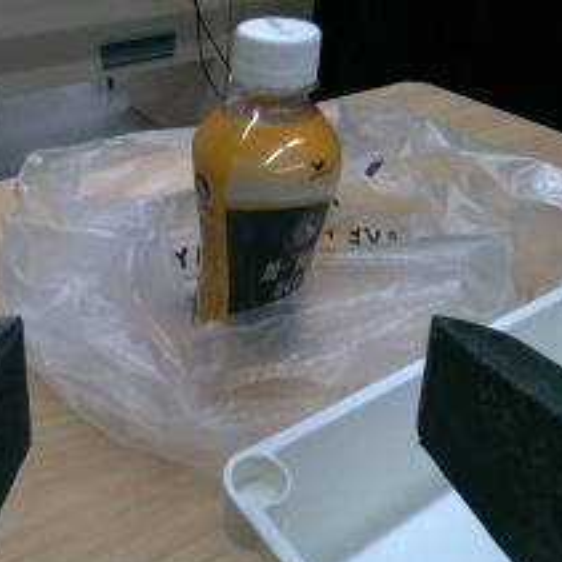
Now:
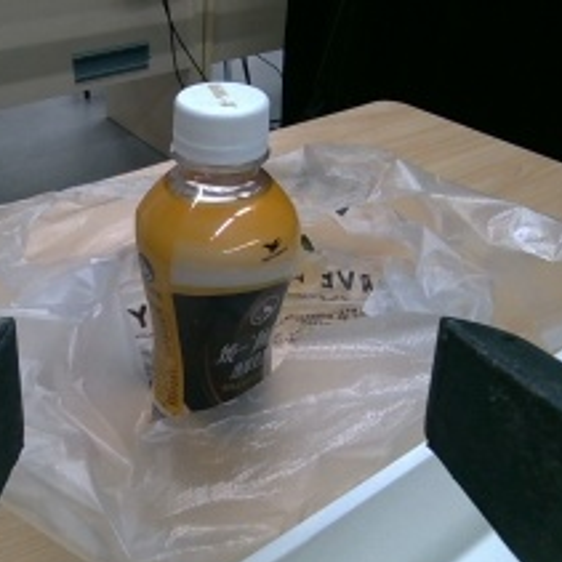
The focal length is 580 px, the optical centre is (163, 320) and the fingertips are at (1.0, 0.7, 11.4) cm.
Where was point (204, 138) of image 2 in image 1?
[263, 62]
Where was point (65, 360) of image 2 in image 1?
[123, 274]
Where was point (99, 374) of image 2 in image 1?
[152, 292]
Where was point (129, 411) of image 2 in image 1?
[177, 326]
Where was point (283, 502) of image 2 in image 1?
[327, 380]
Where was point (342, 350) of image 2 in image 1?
[379, 258]
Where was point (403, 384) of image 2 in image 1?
[435, 289]
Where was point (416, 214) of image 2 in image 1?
[443, 173]
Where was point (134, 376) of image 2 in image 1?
[180, 303]
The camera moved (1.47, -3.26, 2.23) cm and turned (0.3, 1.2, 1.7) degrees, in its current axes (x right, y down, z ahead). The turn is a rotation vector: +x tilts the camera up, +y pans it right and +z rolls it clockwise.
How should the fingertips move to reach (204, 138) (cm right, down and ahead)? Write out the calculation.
Match in image 1: (263, 62)
Lens distortion: small
Corrected for the turn = (263, 62) rotated by (-0.3, -1.2, -1.7) degrees = (243, 64)
Disparity in y = 64 − 138 = -74 px
Pixels from centre = 64 − 320 = -256 px
Depth = (focal length × move down − pixels from centre × move ahead) ÷ disparity = (580 × (-3.26) − (-256) × 2.23) ÷ (-74) = (-1890.8 − (-570.88)) ÷ (-74) = -1319.92 ÷ (-74) = 17.8 cm
Right of the camera = (x − centre x) × depth ÷ focal length = (204 − 163) × 17.8 ÷ 580 = 1.3 cm
Down from the camera = (y − centre y) × depth ÷ focal length = (138 − 320) × 17.8 ÷ 580 = -5.6 cm
Offset = (right, down, depth) − fingertips = (1.3, -5.6, 17.8) − (1.0, 0.7, 11.4) = (0.3, -6.3, 6.4) cm
Between the fingers? no
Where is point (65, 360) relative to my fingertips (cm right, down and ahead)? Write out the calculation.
Match in image 1: (123, 274)
Lens distortion: small
Corrected for the turn = (123, 274) rotated by (-0.3, -1.2, -1.7) degrees = (109, 278)
Disparity in y = 278 − 360 = -82 px
Pixels from centre = 278 − 320 = -42 px
Depth = (focal length × move down − pixels from centre × move ahead) ÷ disparity = (580 × (-3.26) − (-42) × 2.23) ÷ (-82) = (-1890.8 − (-93.66)) ÷ (-82) = -1797.14 ÷ (-82) = 21.9 cm
Right of the camera = (x − centre x) × depth ÷ focal length = (65 − 163) × 21.9 ÷ 580 = -3.7 cm
Down from the camera = (y − centre y) × depth ÷ focal length = (360 − 320) × 21.9 ÷ 580 = 1.5 cm
Offset = (right, down, depth) − fingertips = (-3.7, 1.5, 21.9) − (1.0, 0.7, 11.4) = (-4.7, 0.8, 10.5) cm
Between the fingers? no
